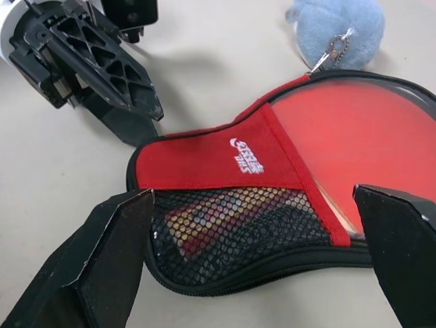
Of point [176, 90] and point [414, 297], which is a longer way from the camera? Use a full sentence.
Comparing how far point [176, 90] and point [414, 297] are from the camera, the farther is point [176, 90].
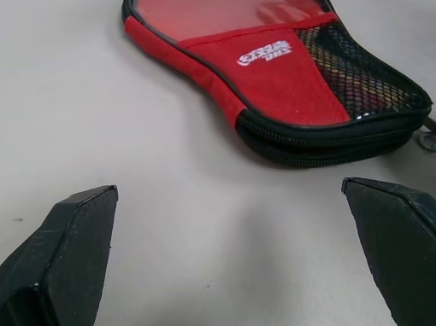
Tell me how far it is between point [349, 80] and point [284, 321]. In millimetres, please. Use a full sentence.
As the crow flies, point [349, 80] to point [284, 321] is 127mm.
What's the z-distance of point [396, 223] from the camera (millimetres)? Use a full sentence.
From where the picture was taken, point [396, 223] is about 81mm away.
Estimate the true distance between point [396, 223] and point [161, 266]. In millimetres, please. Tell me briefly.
Straight-line distance, point [396, 223] to point [161, 266]: 86mm.
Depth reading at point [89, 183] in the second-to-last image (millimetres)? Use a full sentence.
Point [89, 183] in the second-to-last image sits 208mm from the camera.
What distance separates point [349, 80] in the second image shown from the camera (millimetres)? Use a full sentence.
From where the picture was taken, point [349, 80] in the second image shown is about 183mm away.
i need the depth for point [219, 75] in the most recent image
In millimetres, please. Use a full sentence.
The distance between the lens and point [219, 75] in the most recent image is 182mm.
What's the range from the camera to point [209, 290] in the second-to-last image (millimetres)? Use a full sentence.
As far as I can tell, point [209, 290] in the second-to-last image is 156mm from the camera.
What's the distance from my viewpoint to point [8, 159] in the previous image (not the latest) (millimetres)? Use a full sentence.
The camera is separated from point [8, 159] in the previous image (not the latest) by 214mm.
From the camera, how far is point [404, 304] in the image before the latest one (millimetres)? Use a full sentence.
The camera sees point [404, 304] in the image before the latest one at a depth of 74mm.
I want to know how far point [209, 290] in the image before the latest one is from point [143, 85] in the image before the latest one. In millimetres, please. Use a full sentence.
Measured in 3D, the distance from point [209, 290] in the image before the latest one to point [143, 85] in the image before the latest one is 111mm.
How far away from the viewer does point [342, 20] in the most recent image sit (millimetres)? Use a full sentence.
The camera sees point [342, 20] in the most recent image at a depth of 267mm.
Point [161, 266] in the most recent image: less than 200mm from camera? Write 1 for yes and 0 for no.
1
